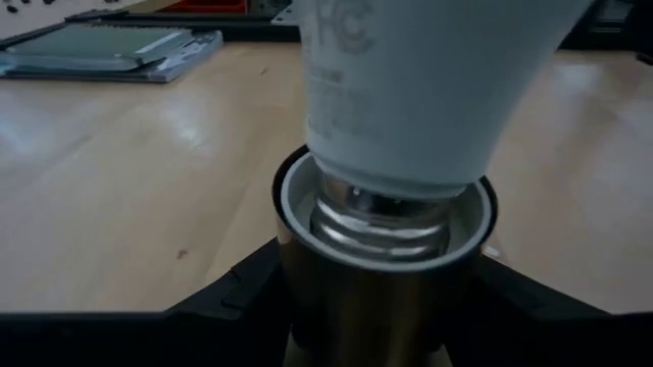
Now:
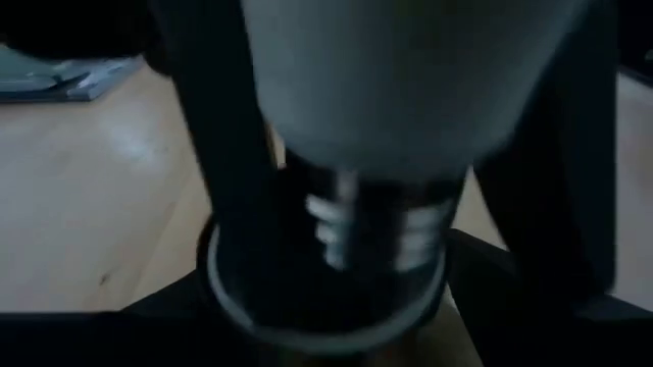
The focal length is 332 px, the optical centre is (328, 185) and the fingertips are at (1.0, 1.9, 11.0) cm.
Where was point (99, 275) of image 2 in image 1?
[176, 251]
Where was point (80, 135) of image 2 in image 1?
[155, 115]
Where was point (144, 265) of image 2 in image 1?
[218, 243]
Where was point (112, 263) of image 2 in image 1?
[188, 240]
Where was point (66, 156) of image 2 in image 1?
[143, 135]
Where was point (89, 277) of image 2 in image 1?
[167, 253]
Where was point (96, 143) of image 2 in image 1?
[169, 124]
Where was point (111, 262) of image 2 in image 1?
[187, 239]
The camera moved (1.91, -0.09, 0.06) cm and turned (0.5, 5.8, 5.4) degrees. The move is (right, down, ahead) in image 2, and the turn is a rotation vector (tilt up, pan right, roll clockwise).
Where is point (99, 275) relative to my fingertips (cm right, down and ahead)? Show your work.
Match in image 1: (176, 251)
Lens distortion: small
Without the rotation = (176, 251) rotated by (-0.5, -5.8, -5.4) degrees = (141, 274)
Shift in x = 141 - 99 = 42 px
Pixels from centre = 141 - 328 = -187 px
Depth = (focal length · move right - pixels from centre · move ahead) / shift = (332 · 1.91 - (-187) · 0.06) / 42 = (634.12 - (-11.22)) / 42 = 645.34 / 42 = 15.4 cm
Right of the camera ≈ -10.8 cm
Down from the camera ≈ 4.2 cm
Offset = (right, down, depth) - fingertips = (-10.8, 4.2, 15.4) - (1.0, 1.9, 11.0) = (-11.8, 2.3, 4.4) cm
Between the fingers? no
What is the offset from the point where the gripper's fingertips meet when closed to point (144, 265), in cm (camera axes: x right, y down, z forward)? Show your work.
Match in image 1: (218, 243)
Lens distortion: small
Without the rotation = (218, 243) rotated by (-0.5, -5.8, -5.4) degrees = (186, 260)
Shift in x = 186 - 144 = 42 px
Pixels from centre = 186 - 328 = -142 px
Depth = (focal length · move right - pixels from centre · move ahead) / shift = (332 · 1.91 - (-142) · 0.06) / 42 = (634.12 - (-8.52)) / 42 = 642.64 / 42 = 15.3 cm
Right of the camera = (x - centre x) · depth / focal length = (144 - 328) · 15.3 / 332 = -8.5 cm
Down from the camera = (y - centre y) · depth / focal length = (265 - 185) · 15.3 / 332 = 3.7 cm
Offset = (right, down, depth) - fingertips = (-8.5, 3.7, 15.3) - (1.0, 1.9, 11.0) = (-9.5, 1.8, 4.3) cm
Between the fingers? no
